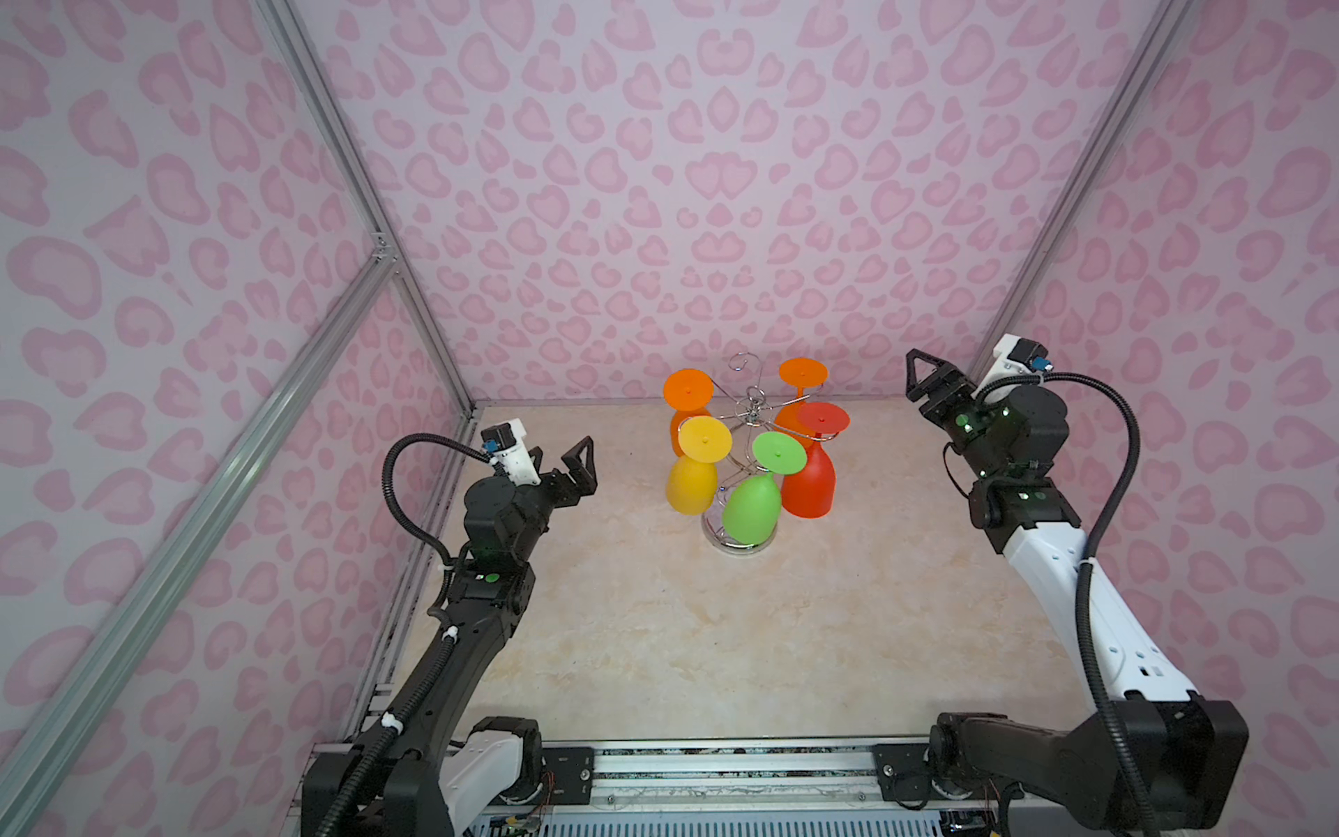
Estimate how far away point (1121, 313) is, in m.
0.828
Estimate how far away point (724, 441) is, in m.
0.718
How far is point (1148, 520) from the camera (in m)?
0.788
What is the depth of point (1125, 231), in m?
0.810
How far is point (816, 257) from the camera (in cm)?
99.4
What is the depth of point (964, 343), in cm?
114.9
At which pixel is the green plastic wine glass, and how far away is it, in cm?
(778, 455), 70.1 cm
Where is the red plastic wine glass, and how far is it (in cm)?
(813, 489), 81.5 cm
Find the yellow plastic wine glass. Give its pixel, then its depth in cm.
(694, 473), 79.7 cm
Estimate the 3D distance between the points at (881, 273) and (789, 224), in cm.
21.8
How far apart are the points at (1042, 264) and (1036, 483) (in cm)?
60.3
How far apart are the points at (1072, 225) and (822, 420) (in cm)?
61.8
